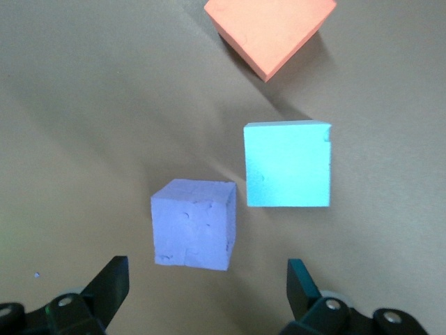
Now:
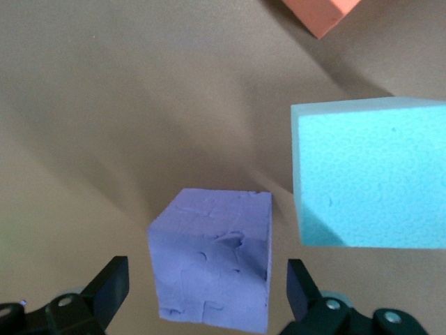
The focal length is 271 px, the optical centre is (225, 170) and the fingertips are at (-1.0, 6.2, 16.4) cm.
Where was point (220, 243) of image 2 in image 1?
[198, 206]
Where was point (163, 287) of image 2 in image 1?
[158, 239]
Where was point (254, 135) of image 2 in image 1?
[224, 143]
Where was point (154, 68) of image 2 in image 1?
[158, 94]
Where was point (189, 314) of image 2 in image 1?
[176, 259]
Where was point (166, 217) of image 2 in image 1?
[163, 192]
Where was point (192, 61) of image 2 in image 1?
[184, 91]
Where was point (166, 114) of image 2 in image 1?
[164, 126]
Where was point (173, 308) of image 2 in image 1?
[164, 254]
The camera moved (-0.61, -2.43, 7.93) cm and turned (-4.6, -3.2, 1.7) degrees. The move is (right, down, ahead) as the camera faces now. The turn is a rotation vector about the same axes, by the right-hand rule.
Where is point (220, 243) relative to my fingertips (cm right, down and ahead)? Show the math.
In image 1: (198, 206)
Lens distortion: small
Without the rotation = (198, 206) rotated by (4.6, 3.2, -1.7) degrees = (214, 184)
Parallax in y = 184 - 243 = -59 px
Pixels from centre = 184 - 170 = 14 px
Depth = (focal length * move down - pixels from centre * move ahead) / parallax = (271 * (-2.43) - 14 * 7.93) / (-59) = (-658.53 - 111.02) / (-59) = -769.55 / (-59) = 13.0 cm
Right of the camera = (x - centre x) * depth / focal length = (220 - 225) * 13.0 / 271 = -0.2 cm
Down from the camera = (y - centre y) * depth / focal length = (243 - 170) * 13.0 / 271 = 3.5 cm
From the fingertips = (right, down, depth) - fingertips = (-0.2, 3.5, 13.0) - (-1.0, 6.2, 16.4) = (0.8, -2.7, -3.4) cm
Is that point where the fingertips would close? no
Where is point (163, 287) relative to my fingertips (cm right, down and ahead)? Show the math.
In image 1: (158, 239)
Lens distortion: small
Without the rotation = (158, 239) rotated by (4.6, 3.2, -1.7) degrees = (177, 217)
Parallax in y = 217 - 287 = -70 px
Pixels from centre = 217 - 170 = 47 px
Depth = (focal length * move down - pixels from centre * move ahead) / parallax = (271 * (-2.43) - 47 * 7.93) / (-70) = (-658.53 - 372.71) / (-70) = -1031.24 / (-70) = 14.7 cm
Right of the camera = (x - centre x) * depth / focal length = (163 - 225) * 14.7 / 271 = -3.4 cm
Down from the camera = (y - centre y) * depth / focal length = (287 - 170) * 14.7 / 271 = 6.3 cm
From the fingertips = (right, down, depth) - fingertips = (-3.4, 6.3, 14.7) - (-1.0, 6.2, 16.4) = (-2.4, 0.1, -1.7) cm
Is that point where the fingertips would close? maybe
